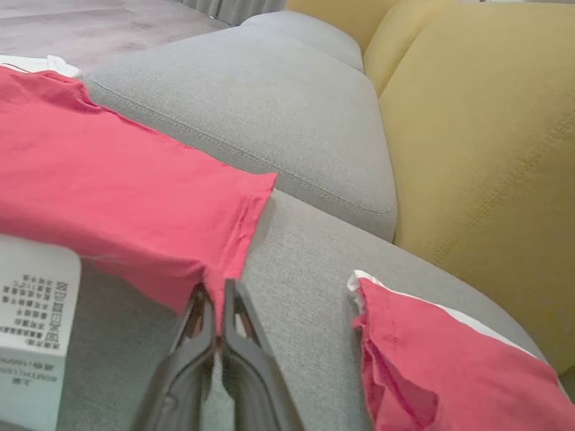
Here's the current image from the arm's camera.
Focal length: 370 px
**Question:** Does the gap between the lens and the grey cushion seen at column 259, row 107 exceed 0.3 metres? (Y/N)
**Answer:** Y

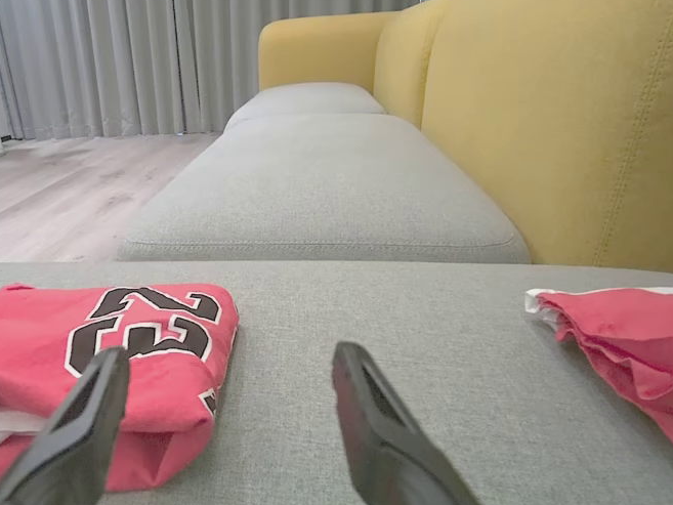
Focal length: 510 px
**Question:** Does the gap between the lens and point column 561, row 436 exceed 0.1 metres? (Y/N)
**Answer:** Y

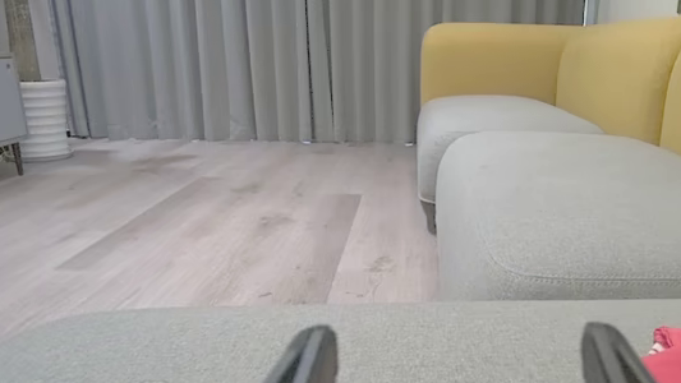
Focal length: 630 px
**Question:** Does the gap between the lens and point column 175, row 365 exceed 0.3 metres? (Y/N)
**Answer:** Y

